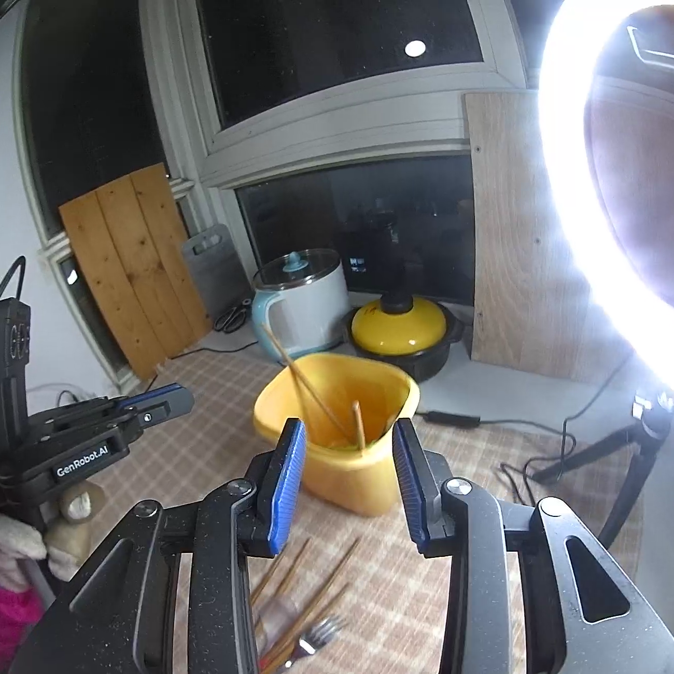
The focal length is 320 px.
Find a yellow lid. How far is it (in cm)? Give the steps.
Location: (391, 326)
Opposite edges: (351, 325), (446, 325)
Apparent span = 446 − 351 = 95 px
True span ≈ 14.2 cm
Depth = focal length × true span / apparent span = 320 × 14.2 / 95 = 47.8 cm
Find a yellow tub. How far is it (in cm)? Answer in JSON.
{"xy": [356, 480], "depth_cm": 25.6}
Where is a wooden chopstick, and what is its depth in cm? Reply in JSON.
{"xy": [298, 375], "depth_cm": 33.5}
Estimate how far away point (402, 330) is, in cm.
44.1
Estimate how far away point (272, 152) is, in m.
0.53
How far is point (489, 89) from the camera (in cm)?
29.3
